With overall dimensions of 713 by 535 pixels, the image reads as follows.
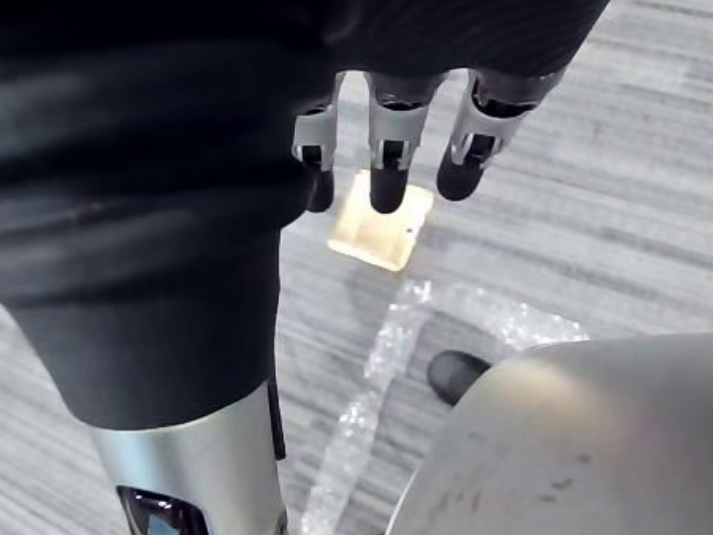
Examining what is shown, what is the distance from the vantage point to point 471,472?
0.398 ft

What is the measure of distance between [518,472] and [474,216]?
570 mm

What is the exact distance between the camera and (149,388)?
61mm

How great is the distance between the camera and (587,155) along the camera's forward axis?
652 millimetres

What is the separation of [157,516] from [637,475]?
0.09m

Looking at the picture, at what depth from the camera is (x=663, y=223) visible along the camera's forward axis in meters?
0.62

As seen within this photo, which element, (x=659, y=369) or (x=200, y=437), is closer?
(x=200, y=437)

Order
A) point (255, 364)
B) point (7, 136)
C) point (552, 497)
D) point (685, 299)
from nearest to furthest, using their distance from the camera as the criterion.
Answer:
point (7, 136), point (255, 364), point (552, 497), point (685, 299)

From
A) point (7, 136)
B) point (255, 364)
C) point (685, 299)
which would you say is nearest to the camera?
point (7, 136)

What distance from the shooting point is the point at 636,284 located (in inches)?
23.86

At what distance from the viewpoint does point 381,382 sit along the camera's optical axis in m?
0.62

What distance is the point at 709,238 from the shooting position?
60.4 centimetres

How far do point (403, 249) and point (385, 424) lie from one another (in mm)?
232

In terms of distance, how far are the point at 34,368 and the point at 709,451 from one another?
2.894ft

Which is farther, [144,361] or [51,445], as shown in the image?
[51,445]

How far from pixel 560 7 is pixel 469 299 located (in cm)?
56.6

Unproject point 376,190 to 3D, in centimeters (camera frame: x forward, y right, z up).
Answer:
(18.0, 0.7, 2.7)

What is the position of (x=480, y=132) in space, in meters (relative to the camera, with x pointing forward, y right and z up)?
(0.147, 0.035, 0.038)

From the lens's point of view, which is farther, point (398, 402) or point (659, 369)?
point (398, 402)

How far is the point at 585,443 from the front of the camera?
10.9cm

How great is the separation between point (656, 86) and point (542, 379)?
0.66 metres

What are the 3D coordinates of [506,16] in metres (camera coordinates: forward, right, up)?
(0.082, 0.023, 0.039)

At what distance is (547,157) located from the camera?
25.96 inches
